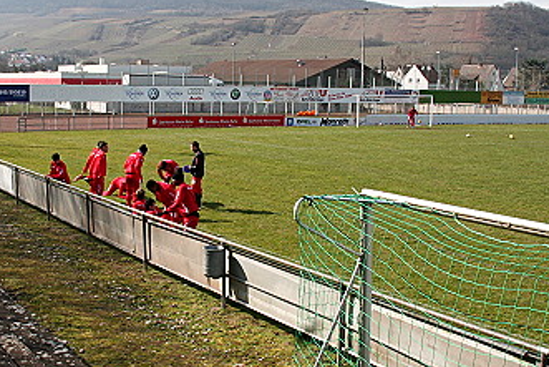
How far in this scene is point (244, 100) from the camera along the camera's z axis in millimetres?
57050

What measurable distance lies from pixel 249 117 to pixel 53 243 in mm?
41670

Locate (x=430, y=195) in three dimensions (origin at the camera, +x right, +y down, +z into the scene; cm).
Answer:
(384, 29, 1907)

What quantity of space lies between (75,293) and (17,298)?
768 mm

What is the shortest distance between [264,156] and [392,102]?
112 ft

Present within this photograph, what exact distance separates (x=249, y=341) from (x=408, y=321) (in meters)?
1.96

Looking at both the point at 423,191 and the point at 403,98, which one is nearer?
the point at 423,191

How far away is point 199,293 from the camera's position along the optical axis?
984 cm

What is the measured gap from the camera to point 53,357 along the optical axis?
6.98m

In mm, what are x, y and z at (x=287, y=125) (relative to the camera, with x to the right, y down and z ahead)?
(923, -4245, 55002)

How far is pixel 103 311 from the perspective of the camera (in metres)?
8.83

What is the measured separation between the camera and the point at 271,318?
337 inches

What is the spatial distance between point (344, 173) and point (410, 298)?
557 inches

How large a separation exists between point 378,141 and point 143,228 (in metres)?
28.7

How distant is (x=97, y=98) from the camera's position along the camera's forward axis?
2013 inches

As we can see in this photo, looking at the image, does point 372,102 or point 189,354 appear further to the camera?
point 372,102

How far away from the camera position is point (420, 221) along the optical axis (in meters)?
13.1

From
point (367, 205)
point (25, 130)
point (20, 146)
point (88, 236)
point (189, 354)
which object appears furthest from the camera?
point (25, 130)

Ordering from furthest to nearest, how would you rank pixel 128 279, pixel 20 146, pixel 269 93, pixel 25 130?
pixel 269 93, pixel 25 130, pixel 20 146, pixel 128 279

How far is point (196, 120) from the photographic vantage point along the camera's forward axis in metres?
52.1

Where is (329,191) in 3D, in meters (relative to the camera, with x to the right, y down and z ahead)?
(1.37, 0.21, 19.27)

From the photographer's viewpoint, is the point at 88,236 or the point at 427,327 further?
the point at 88,236

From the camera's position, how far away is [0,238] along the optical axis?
12.8 metres
